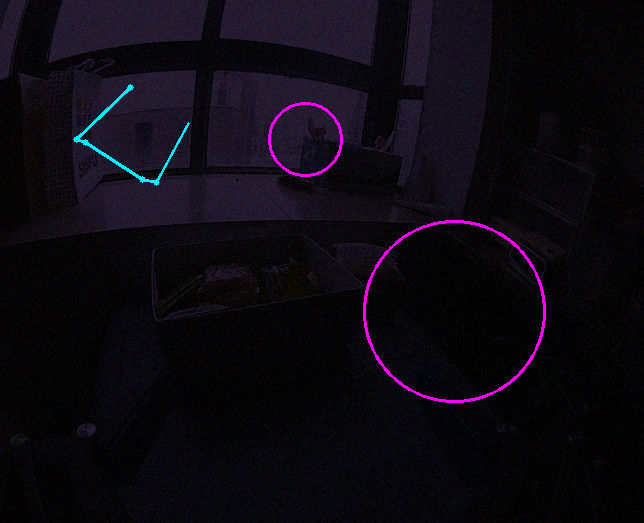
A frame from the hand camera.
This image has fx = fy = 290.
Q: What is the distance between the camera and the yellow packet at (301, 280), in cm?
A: 45.0 centimetres
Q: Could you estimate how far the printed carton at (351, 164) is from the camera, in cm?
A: 94.4 centimetres
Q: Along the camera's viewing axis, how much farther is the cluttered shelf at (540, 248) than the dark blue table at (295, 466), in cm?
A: 33.1 centimetres
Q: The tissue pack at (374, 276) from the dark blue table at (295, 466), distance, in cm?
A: 37.6 centimetres
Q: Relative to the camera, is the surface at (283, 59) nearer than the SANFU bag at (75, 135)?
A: Nope
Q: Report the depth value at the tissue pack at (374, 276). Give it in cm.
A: 55.9 centimetres
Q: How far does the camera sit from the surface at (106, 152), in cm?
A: 80.2 centimetres
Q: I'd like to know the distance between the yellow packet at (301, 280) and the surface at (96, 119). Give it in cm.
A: 93.7 centimetres
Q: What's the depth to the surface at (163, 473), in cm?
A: 21.8 centimetres
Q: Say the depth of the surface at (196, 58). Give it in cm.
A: 77.1 centimetres
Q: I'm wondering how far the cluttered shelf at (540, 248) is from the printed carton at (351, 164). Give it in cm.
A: 64.9 centimetres
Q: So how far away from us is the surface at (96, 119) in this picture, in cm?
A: 68.5 centimetres
